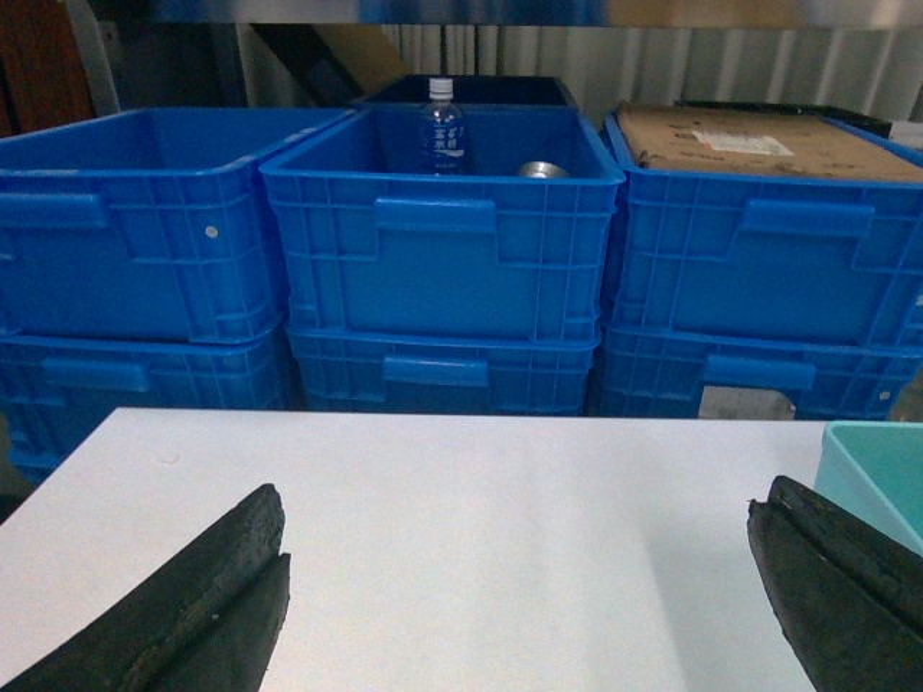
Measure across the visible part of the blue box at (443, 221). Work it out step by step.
Physical size ≈ 29.5 cm
Edge pixels: (279, 217), (607, 226)
Size in the image = √((607 - 279)² + (226 - 217)²) = 328 px
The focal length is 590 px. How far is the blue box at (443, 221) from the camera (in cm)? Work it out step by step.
Depth = focal length · physical size / size in the image = 590 · 29.5 / 328 = 53.1 cm
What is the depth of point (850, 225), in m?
0.508
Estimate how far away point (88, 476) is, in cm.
48.6
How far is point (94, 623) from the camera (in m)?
0.073
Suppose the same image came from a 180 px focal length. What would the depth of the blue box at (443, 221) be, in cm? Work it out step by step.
Depth = focal length · physical size / size in the image = 180 · 29.5 / 328 = 16.2 cm
